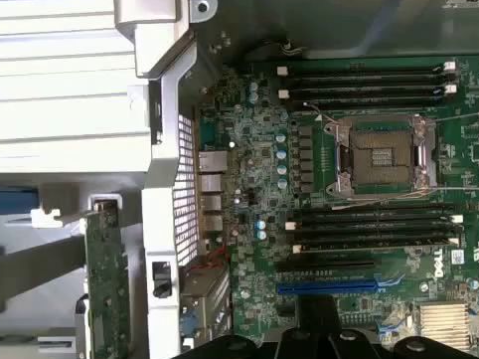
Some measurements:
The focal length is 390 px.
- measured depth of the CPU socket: 14.0 inches
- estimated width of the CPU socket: 3.3 inches
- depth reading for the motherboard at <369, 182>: 13.9 inches
